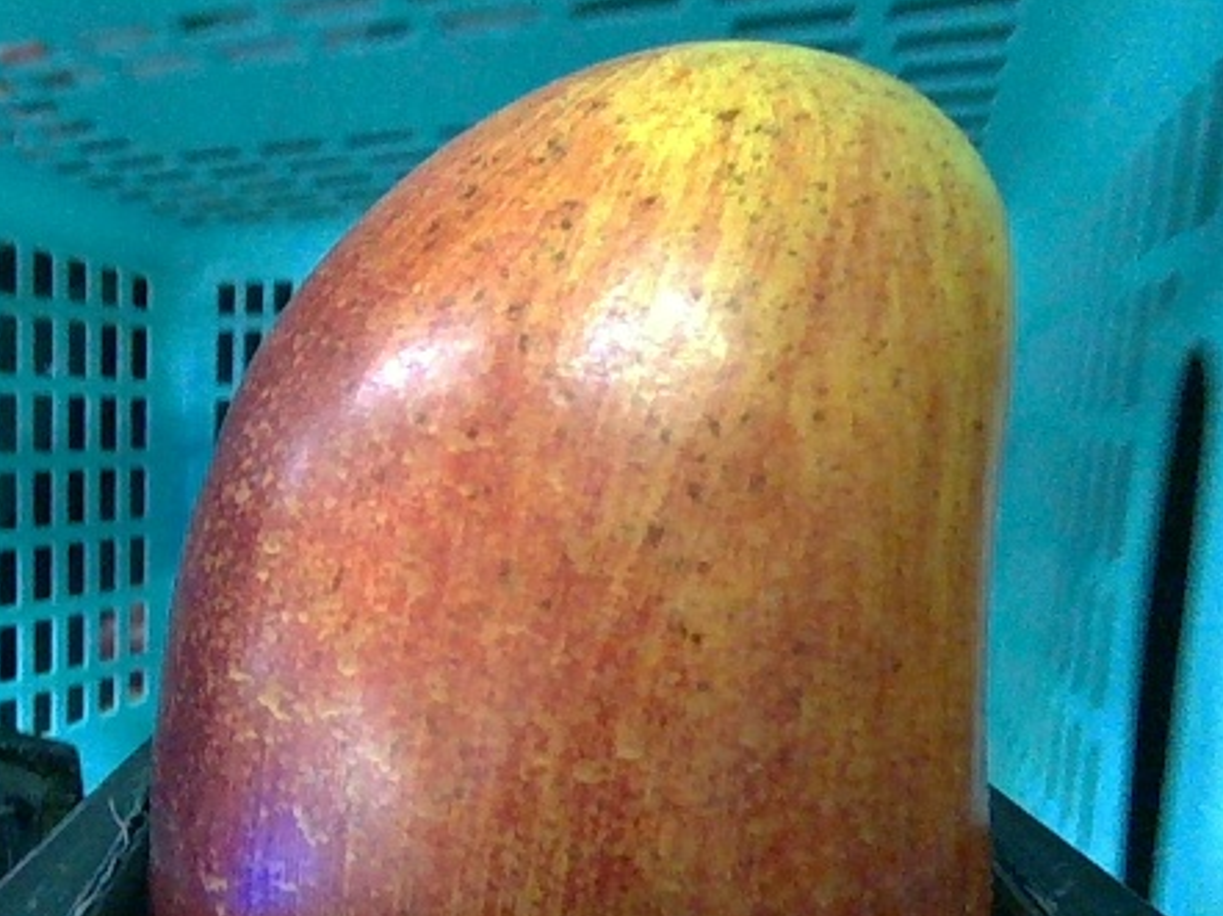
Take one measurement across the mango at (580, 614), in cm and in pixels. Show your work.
Physical span ≈ 5.3 cm
Edges: (179, 601), (986, 629)
Span in pixels = sqrt((986 - 179)^2 + (629 - 601)^2) = 807 px
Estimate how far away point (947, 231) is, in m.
0.069
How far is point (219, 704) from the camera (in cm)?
7.0
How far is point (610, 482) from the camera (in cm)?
6.2
